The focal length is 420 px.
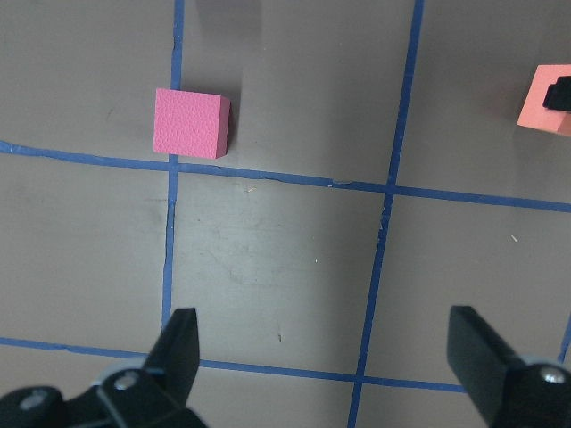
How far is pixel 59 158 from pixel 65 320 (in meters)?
0.195

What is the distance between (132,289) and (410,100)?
38.0cm

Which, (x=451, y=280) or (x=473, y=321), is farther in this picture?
(x=451, y=280)

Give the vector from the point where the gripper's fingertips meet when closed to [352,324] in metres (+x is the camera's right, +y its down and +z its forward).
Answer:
(0.060, 0.095, 0.339)

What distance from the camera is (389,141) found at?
1.475 feet

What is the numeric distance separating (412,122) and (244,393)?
14.98 inches

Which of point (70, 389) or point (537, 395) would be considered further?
point (70, 389)

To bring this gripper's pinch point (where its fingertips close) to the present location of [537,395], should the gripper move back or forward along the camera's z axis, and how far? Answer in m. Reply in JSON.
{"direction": "back", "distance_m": 0.068}

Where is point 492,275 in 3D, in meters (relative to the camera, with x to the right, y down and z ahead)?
(0.232, 0.073, 0.483)

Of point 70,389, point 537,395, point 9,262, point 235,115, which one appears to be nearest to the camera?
point 537,395

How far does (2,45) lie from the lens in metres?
0.431

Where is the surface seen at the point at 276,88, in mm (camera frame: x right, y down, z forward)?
(-17, -130, 438)

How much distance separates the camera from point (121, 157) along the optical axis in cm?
45.6

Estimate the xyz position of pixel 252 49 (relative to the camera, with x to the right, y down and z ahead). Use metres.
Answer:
(-0.041, -0.168, 0.430)

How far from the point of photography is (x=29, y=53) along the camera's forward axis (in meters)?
0.432

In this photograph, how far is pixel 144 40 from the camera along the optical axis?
0.429 m

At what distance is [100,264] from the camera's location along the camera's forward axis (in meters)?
0.484

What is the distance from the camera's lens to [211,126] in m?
0.390

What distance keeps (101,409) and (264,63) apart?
39.4 centimetres

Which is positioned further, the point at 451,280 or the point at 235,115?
the point at 451,280

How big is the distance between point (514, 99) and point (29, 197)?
53.9 centimetres

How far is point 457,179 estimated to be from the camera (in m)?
0.458

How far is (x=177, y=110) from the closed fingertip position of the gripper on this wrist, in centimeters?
28.9

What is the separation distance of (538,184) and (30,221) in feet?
1.871

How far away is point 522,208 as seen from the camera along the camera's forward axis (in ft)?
1.525

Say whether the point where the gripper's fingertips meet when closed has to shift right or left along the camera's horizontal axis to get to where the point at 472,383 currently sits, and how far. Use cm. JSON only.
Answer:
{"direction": "right", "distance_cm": 4.2}

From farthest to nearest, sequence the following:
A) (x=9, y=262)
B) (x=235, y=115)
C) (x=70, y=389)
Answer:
(x=70, y=389)
(x=9, y=262)
(x=235, y=115)
